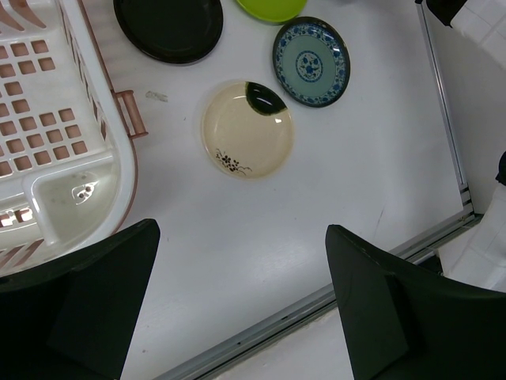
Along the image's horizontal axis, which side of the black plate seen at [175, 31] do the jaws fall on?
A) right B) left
A)
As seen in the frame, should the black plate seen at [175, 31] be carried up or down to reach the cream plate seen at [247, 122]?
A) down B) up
A)
